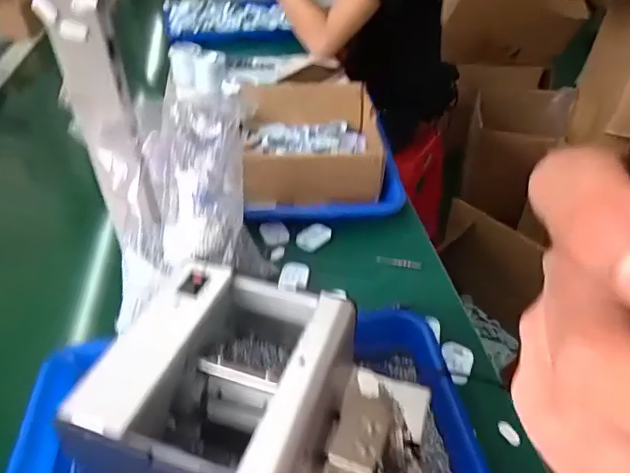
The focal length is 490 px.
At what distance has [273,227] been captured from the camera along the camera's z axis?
572 millimetres

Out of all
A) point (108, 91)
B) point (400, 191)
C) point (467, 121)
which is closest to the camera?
point (108, 91)

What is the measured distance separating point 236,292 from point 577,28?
1.82 meters

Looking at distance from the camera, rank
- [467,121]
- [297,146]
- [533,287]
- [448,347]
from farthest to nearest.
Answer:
1. [467,121]
2. [533,287]
3. [297,146]
4. [448,347]

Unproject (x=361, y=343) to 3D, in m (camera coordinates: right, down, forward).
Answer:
(0.042, 0.097, 0.442)

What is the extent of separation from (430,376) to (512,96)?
1.86 m

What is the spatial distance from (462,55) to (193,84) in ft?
4.11

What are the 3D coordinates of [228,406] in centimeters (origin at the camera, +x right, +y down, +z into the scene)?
(-5.0, 9.7, 28.0)

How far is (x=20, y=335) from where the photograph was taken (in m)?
0.82

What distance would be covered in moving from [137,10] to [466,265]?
1829 mm

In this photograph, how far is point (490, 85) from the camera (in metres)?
1.94

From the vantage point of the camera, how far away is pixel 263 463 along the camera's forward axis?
224 millimetres

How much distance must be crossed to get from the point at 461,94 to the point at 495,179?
1.542 feet

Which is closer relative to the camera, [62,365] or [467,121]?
[62,365]

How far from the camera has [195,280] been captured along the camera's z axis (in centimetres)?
31.2

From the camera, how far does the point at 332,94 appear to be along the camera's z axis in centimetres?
70.1

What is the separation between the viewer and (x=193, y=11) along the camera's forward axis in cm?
112.4

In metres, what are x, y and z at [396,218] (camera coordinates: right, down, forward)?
(0.096, -0.021, 0.576)

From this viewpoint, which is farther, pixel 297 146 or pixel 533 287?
pixel 533 287

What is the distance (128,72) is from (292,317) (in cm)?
224.3

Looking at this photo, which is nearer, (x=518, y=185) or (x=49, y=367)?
(x=49, y=367)

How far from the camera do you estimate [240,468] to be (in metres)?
0.22

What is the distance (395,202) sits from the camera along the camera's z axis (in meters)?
0.58
